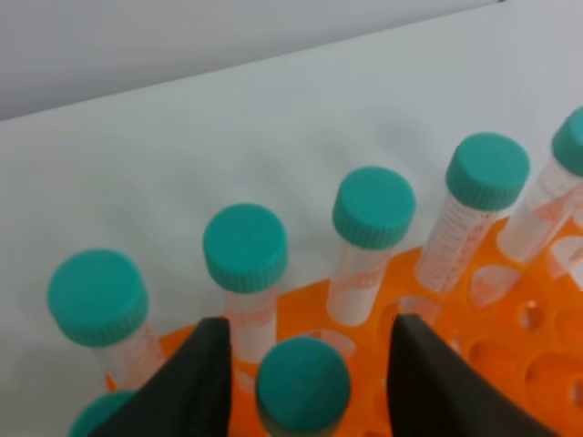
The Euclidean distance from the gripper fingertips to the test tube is 18 mm.
